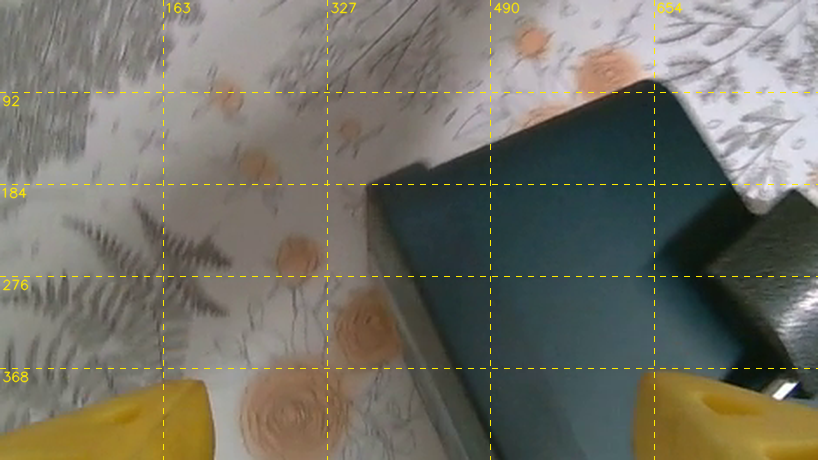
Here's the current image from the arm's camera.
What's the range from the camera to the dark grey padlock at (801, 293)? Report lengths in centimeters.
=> 13.0 centimetres
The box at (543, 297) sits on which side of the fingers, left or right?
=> right
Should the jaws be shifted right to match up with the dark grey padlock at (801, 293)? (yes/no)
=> yes
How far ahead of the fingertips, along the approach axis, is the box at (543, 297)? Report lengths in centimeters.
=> 4.4 centimetres
